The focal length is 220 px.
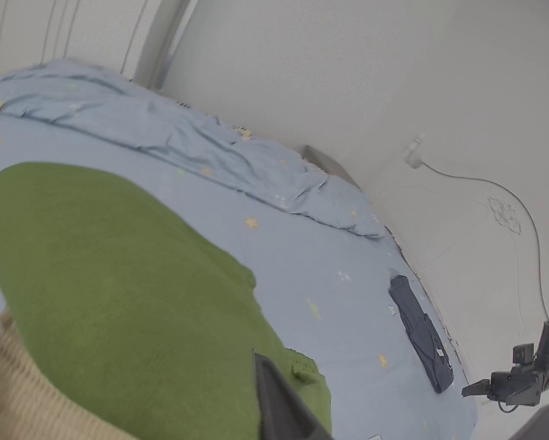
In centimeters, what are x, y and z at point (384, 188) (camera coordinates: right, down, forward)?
(74.2, -21.7, 144.4)

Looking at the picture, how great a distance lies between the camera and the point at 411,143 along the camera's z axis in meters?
1.34

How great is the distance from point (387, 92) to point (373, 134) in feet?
1.22

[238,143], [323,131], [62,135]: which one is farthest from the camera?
[323,131]

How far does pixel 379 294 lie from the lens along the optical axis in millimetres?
665

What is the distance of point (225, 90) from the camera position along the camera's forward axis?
1.35 meters

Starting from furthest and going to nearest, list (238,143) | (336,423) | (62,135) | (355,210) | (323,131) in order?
(323,131) > (355,210) > (238,143) > (62,135) > (336,423)

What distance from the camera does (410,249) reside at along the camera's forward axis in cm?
117.5

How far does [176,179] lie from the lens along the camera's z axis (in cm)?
48.1

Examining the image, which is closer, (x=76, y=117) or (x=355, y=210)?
(x=76, y=117)

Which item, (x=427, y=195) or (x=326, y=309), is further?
(x=427, y=195)

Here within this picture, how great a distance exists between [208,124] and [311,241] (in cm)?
54.8

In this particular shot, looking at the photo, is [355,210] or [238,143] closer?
[238,143]

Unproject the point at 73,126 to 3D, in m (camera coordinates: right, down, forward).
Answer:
(-0.470, -0.241, 0.382)

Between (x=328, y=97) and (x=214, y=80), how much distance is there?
818mm

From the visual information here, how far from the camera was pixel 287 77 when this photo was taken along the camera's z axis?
1.38 m

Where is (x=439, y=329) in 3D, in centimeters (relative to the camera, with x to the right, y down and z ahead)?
(75.5, 46.2, 80.8)

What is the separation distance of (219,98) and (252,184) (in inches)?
42.58

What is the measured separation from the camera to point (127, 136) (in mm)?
450

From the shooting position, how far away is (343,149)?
73.65 inches

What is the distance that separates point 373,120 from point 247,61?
3.636 feet

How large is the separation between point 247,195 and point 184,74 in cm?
115.6

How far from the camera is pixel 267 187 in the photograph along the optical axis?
0.66 metres
